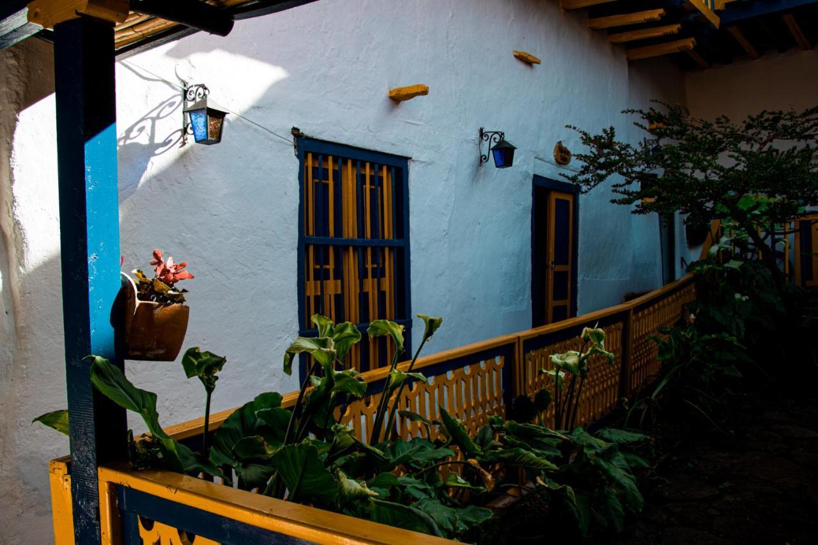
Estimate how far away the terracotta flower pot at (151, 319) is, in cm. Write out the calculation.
Opposite edges: (126, 273), (126, 359)
Actual size ≈ 29.9 cm
Apparent size = 359 - 273 = 86 px
Focal length ≈ 660 px
Depth = focal length × actual size / apparent size = 660 × 29.9 / 86 = 229.5 cm
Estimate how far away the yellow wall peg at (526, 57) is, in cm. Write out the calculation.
Opposite edges: (512, 52), (540, 64)
Actual size ≈ 35.4 cm
Apparent size = √((540 - 512)² + (64 - 52)²) = 30 px
Depth = focal length × actual size / apparent size = 660 × 35.4 / 30 = 778.8 cm
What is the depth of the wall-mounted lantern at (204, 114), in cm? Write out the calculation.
Opposite edges: (204, 84), (204, 144)
Actual size ≈ 35.8 cm
Apparent size = 144 - 84 = 60 px
Depth = focal length × actual size / apparent size = 660 × 35.8 / 60 = 393.8 cm
